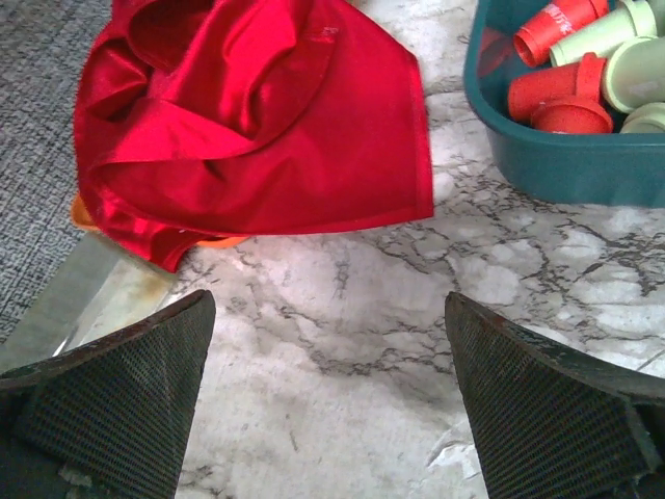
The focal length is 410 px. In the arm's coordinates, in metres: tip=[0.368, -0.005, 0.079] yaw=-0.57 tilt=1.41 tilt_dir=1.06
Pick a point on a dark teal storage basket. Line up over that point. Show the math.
Dark teal storage basket: pixel (613, 168)
Spot straight below the gripper: (374, 354)
Error right in the image ≈ 0.116 m
Error up in the image ≈ 0.049 m
Image right, in the arm's axes = (cos(yaw), sin(yaw)) = (cos(-0.57), sin(-0.57)) = (0.842, -0.540)
Image up, in the arm's axes = (-sin(yaw), cos(yaw)) = (0.540, 0.842)
Move = error right × image right + error up × image up = 0.116 × (0.842, -0.540) + 0.049 × (0.540, 0.842) = (0.124, -0.021) m
New position = tip + move = (0.368, -0.005) + (0.124, -0.021) = (0.492, -0.026) m
Distance to move = √(0.124² + (-0.021)²) = 0.126 m
Already lined up (within 0.02 m)? 0.126 ≥ 0.02, so no
